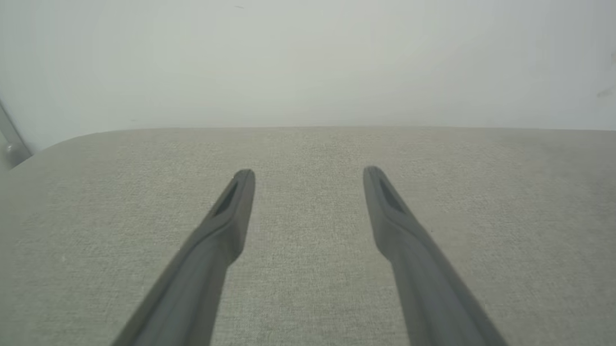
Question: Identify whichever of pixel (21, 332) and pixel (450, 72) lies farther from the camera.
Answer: It's pixel (450, 72).

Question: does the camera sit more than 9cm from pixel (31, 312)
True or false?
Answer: True.

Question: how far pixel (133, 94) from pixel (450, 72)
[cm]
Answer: It's about 68.4cm.

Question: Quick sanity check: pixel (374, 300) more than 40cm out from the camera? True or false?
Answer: False.

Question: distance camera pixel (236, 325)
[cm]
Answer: Somewhere near 18.6cm.

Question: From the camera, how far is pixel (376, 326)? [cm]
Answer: Roughly 18.5cm from the viewpoint.

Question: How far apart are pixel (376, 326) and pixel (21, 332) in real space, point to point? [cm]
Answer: I get 23.3cm.

